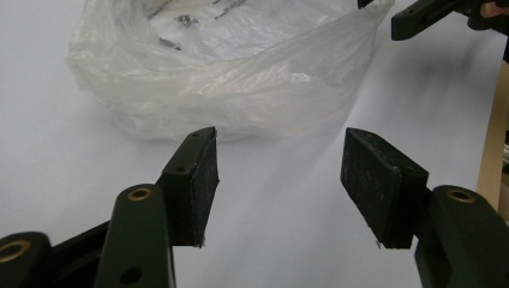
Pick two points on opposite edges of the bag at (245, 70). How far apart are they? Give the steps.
True size ≈ 26.3 cm
Edges: (71, 70), (365, 70)
Apparent size = 365 − 71 = 294 px
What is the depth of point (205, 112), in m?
0.181
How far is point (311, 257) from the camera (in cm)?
17.8
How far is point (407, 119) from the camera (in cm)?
25.3
